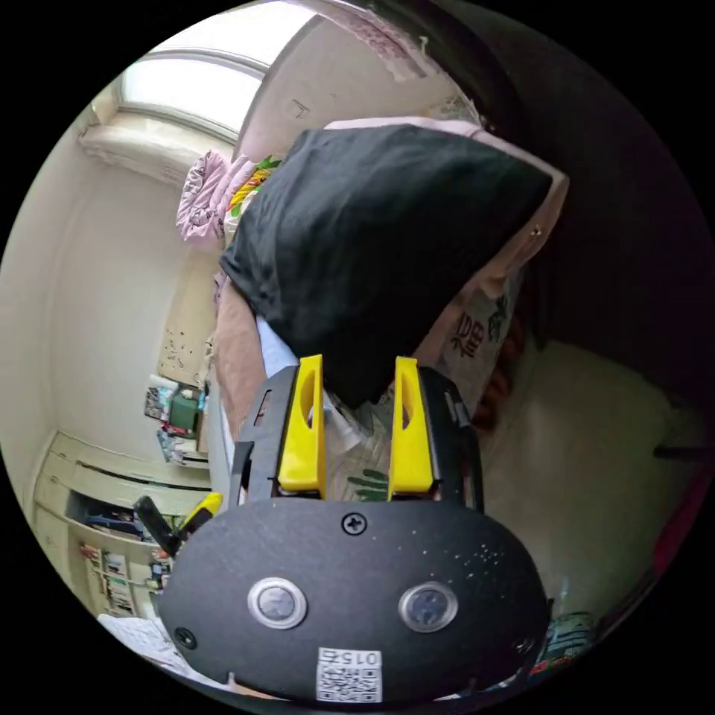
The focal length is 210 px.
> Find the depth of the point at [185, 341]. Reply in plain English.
Its depth is about 6.1 feet.
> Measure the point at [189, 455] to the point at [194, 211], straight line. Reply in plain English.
It's about 8.0 feet.
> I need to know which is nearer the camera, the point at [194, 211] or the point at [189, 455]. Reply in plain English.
The point at [194, 211] is in front.
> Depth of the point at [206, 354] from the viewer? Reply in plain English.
The depth is 5.6 feet.
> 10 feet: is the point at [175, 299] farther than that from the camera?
no
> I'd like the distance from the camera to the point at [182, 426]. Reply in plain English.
6.0 feet from the camera.
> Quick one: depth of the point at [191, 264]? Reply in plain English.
Looks like 5.7 feet.
